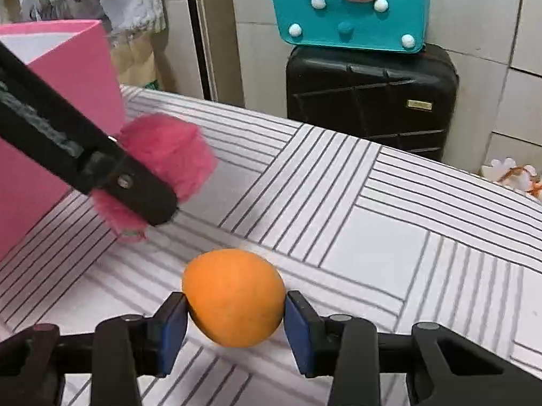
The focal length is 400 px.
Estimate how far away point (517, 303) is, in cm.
19.5
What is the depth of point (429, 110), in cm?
69.6
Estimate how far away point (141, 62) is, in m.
1.15
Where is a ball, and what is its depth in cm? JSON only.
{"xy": [235, 292], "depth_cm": 13.7}
